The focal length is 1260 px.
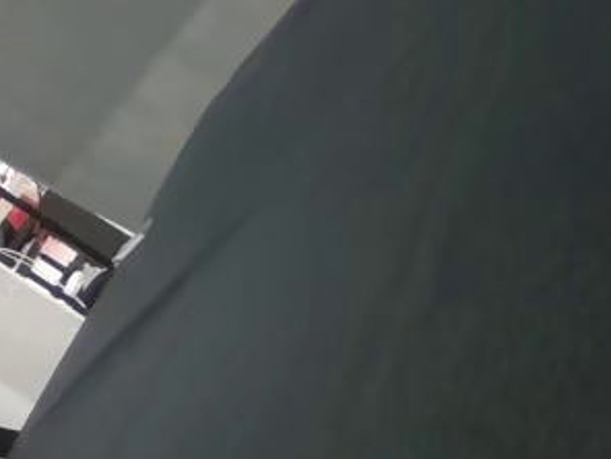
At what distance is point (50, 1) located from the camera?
2.097 m

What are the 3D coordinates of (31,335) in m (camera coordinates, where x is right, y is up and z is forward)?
(-0.595, -0.231, 2.717)

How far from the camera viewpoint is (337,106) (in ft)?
1.825

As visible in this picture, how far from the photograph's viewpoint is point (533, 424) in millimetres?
228

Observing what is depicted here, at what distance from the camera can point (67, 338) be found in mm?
2760

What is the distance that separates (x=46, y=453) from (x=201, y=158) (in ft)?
0.842

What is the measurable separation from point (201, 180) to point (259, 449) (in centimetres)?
43.1

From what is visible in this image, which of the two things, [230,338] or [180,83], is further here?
[180,83]

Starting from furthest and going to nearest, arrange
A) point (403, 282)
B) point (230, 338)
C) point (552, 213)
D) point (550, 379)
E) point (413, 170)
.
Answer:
point (230, 338) > point (413, 170) > point (403, 282) > point (552, 213) > point (550, 379)

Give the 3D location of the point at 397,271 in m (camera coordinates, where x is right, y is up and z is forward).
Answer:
(0.025, -0.012, 0.345)

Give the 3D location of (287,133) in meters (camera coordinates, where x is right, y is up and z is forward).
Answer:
(-0.009, 0.047, 0.616)

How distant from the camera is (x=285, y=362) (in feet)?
1.256

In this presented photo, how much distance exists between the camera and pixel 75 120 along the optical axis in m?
2.290

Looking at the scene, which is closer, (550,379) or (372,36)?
(550,379)

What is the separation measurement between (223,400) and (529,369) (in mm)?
188

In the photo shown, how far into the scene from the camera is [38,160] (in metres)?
2.378

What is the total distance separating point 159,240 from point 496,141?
450mm

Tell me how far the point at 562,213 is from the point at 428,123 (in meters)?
0.141

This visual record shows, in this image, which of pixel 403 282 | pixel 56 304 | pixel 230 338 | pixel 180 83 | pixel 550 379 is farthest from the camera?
pixel 56 304

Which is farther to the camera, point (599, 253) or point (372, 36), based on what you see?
point (372, 36)

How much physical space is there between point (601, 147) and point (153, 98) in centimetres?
199.6

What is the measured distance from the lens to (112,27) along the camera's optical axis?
2131 millimetres

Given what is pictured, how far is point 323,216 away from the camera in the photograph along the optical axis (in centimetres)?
45.5
